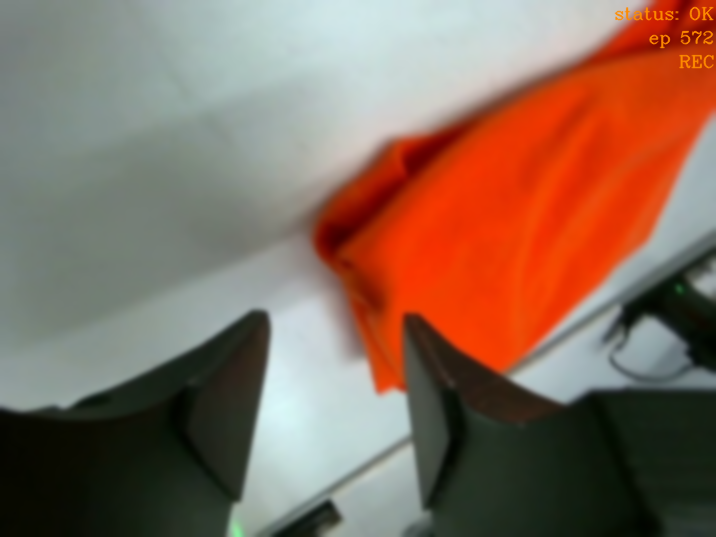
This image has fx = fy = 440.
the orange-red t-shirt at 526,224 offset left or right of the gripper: Right: 9.4 cm.
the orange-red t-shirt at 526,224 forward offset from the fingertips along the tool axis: 7.8 cm.
